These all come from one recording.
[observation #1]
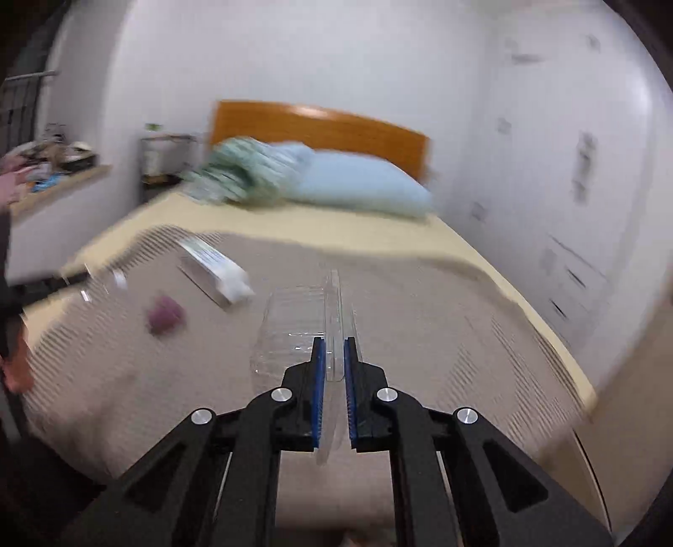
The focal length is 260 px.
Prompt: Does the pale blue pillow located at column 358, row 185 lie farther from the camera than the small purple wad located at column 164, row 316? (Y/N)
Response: Y

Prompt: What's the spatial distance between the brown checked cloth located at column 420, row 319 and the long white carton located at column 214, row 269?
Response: 51.3 cm

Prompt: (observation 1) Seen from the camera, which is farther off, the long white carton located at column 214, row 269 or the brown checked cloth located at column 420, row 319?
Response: The brown checked cloth, by depth.

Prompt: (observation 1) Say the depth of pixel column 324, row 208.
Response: Pixel column 324, row 208 sits about 132.9 cm away.

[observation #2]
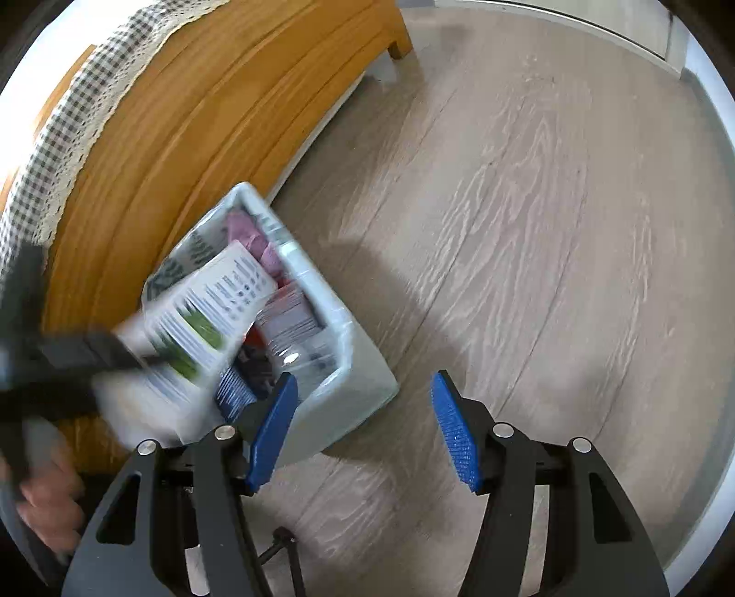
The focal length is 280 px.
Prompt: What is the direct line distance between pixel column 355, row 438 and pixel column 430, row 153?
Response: approx 43.6 cm

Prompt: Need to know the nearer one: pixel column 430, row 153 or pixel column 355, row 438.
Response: Pixel column 355, row 438.

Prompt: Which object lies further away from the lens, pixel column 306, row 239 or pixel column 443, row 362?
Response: My answer is pixel column 306, row 239.

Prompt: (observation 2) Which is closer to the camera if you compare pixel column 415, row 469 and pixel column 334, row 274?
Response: It's pixel column 415, row 469.

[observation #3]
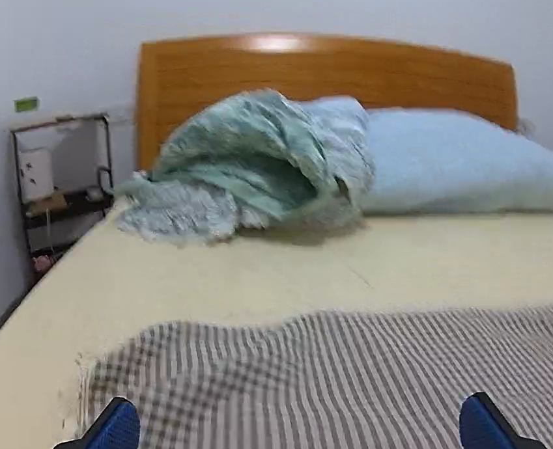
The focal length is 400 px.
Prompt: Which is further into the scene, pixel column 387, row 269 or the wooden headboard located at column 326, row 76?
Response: The wooden headboard located at column 326, row 76 is the more distant one.

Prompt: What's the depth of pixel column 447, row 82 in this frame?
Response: About 160.9 cm.

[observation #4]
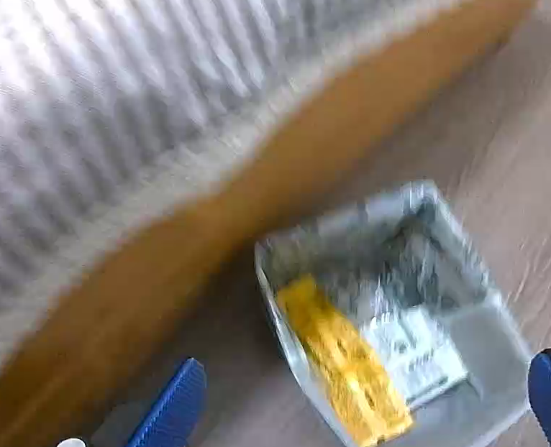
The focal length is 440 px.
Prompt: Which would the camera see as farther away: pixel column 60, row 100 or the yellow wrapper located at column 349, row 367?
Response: The yellow wrapper located at column 349, row 367 is the farther one.

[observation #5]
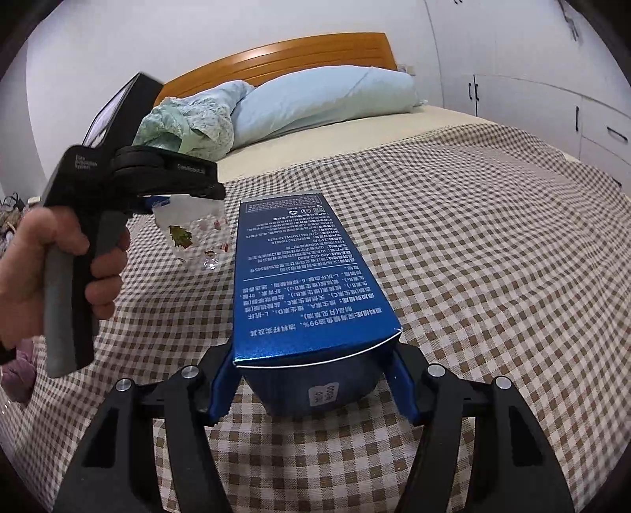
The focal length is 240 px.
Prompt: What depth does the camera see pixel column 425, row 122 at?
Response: Around 66.9 cm.

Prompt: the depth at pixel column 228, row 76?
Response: Close to 116.1 cm.

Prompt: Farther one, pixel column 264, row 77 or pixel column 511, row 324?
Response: My answer is pixel column 264, row 77.

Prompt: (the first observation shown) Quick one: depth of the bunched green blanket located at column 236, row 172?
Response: That's 106.1 cm.

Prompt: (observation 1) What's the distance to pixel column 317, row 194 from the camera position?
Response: Close to 129.7 cm.

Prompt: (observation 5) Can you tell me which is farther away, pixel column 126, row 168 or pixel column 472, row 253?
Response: Pixel column 472, row 253 is farther.

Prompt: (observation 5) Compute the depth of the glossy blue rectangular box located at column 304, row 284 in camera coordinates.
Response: It's about 10.5 cm away.

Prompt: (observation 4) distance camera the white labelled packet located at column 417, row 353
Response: The depth is 50.2 cm.

